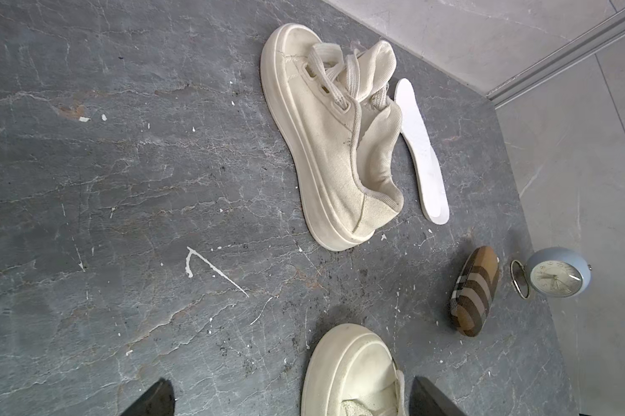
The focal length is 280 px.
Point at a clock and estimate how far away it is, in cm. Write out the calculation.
Position in the image: (556, 270)
Edges: (550, 248), (551, 296)
Size in the image = sqrt((551 - 550)^2 + (296 - 248)^2) = 48 px
Real size ≈ 8.6 cm
Depth = focal length * real size / size in the image = 280 * 8.6 / 48 = 50.2 cm
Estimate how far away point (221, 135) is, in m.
0.289
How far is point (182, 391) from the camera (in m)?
0.219
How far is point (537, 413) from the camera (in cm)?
48.6
